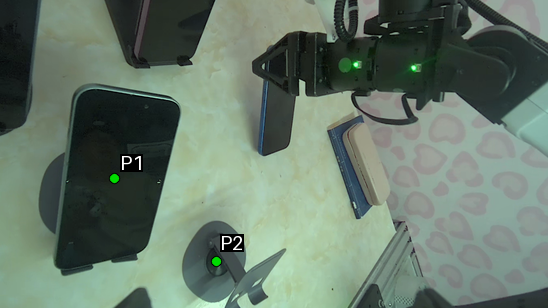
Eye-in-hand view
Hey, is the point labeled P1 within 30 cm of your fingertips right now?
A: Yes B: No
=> A: Yes
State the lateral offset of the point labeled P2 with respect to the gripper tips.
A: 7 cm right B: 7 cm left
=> B: 7 cm left
